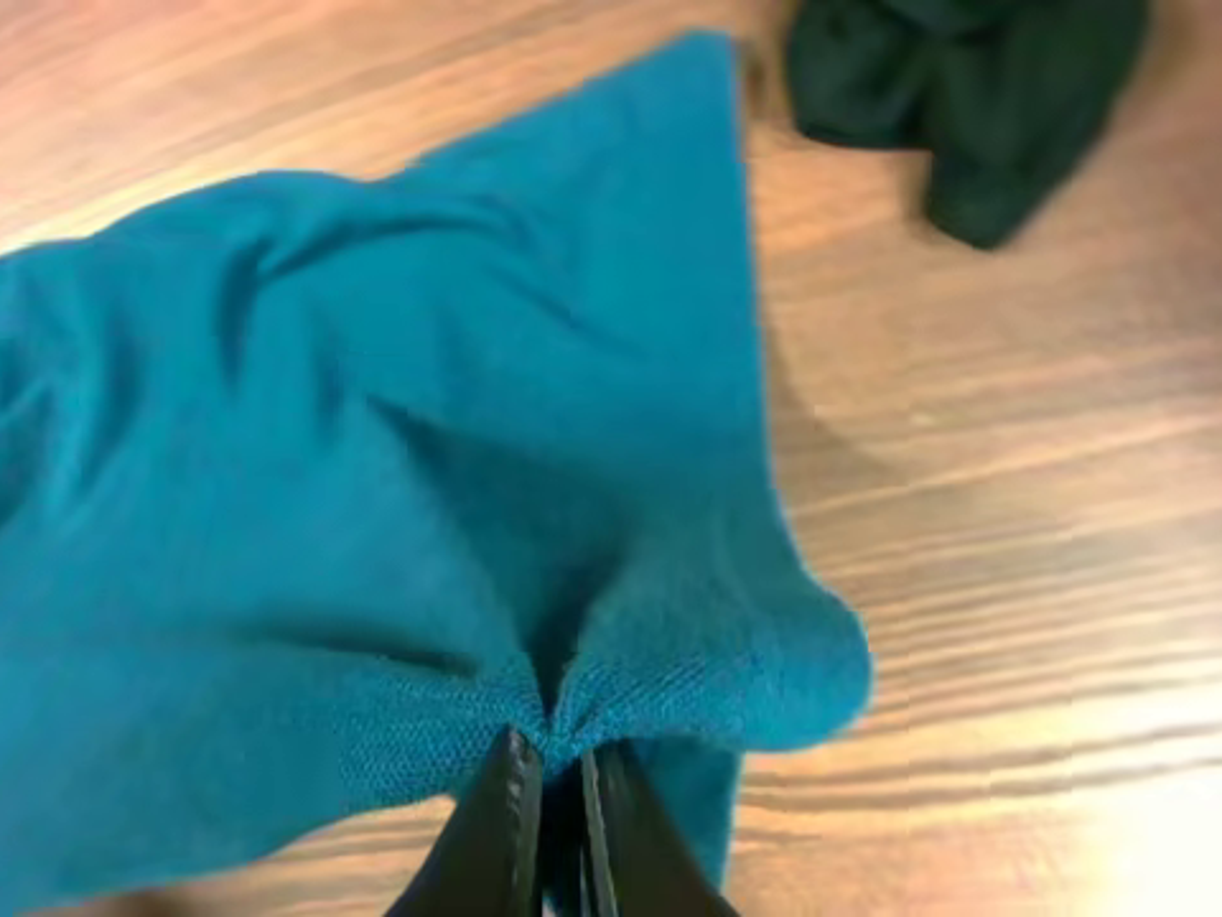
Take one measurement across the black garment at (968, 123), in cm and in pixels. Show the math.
Real size ≈ 12.6 cm
Opposite edges: (798, 123), (1106, 123)
Size in the image = 1106 - 798 = 308 px
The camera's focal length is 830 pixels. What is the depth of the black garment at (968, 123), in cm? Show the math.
Distance = focal length · real size / size in the image = 830 · 12.6 / 308 = 34.0 cm
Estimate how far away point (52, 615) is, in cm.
43.4
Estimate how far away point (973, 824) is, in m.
0.35
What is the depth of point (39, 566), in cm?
44.2
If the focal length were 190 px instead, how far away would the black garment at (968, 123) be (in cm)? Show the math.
Distance = focal length · real size / size in the image = 190 · 12.6 / 308 = 7.8 cm
